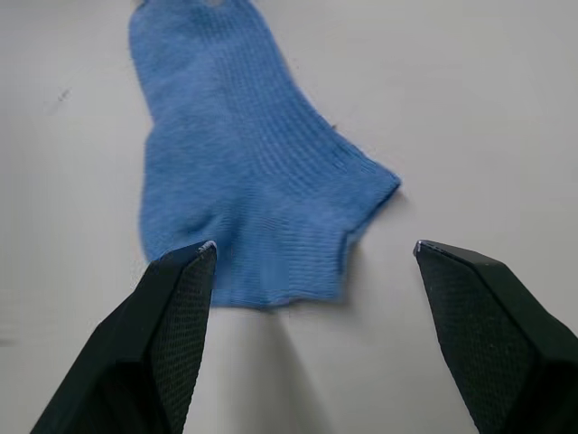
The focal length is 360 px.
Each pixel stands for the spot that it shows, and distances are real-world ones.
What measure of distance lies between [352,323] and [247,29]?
0.498ft

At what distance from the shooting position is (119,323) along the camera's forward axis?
0.063 m

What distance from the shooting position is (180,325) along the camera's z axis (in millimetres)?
71

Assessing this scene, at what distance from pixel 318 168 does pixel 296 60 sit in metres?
0.074

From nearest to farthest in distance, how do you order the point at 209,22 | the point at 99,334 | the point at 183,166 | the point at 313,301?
the point at 99,334 < the point at 313,301 < the point at 183,166 < the point at 209,22

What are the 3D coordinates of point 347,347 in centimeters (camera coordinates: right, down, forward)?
(1.8, 4.1, 11.0)

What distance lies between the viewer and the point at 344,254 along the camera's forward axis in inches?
4.54

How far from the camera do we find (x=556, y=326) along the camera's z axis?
60mm

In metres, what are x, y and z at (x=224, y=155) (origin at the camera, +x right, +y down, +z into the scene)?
(-0.027, -0.025, 0.146)

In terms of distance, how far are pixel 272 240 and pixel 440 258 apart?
0.182ft

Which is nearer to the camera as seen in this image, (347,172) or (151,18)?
(347,172)

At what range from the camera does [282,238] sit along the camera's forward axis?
0.399ft

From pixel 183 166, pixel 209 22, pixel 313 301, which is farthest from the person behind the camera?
pixel 209 22

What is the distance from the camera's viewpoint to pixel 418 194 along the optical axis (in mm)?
130

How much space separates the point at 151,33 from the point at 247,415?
19.6cm

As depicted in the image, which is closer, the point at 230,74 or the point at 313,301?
the point at 313,301

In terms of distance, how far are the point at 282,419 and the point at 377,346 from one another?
0.118 ft

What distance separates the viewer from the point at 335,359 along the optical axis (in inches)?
4.30

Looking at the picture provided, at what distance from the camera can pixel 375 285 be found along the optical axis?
116 millimetres

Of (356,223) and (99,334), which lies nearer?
(99,334)

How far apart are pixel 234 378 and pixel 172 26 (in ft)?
0.593

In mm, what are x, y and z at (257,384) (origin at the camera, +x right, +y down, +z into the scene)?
(-10, 53, 110)

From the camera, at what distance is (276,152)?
0.141 metres
